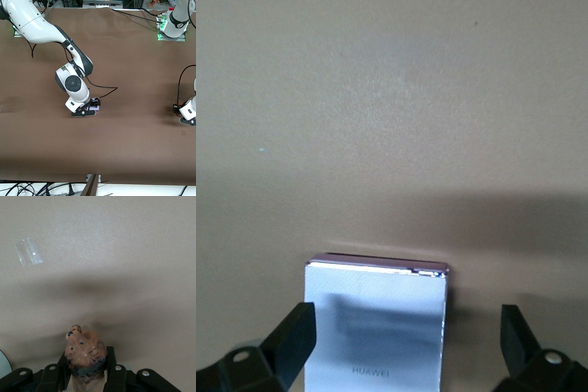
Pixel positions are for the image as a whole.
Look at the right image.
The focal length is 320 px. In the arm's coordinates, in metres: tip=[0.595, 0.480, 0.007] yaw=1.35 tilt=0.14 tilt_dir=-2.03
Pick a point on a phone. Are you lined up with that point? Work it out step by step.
Phone: at (377, 322)
Going straight down, the gripper lands at: (411, 312)
Gap right in the image ≈ -0.017 m
Gap up in the image ≈ -0.004 m
Image right, in the arm's axes = (cos(yaw), sin(yaw)) = (cos(1.35), sin(1.35)) = (0.219, 0.976)
Image up, in the arm's axes = (-sin(yaw), cos(yaw)) = (-0.976, 0.219)
Move = gap right × image right + gap up × image up = -0.017 × (0.219, 0.976) + (-0.004) × (-0.976, 0.219) = (0.000, -0.017) m
Target = tip + move = (0.595, 0.480) + (0.000, -0.017) = (0.595, 0.463) m
Length of the move = √(0.000² + (-0.017)²) = 0.017 m
Lined up (within 0.02 m)? 0.017 < 0.02, so yes
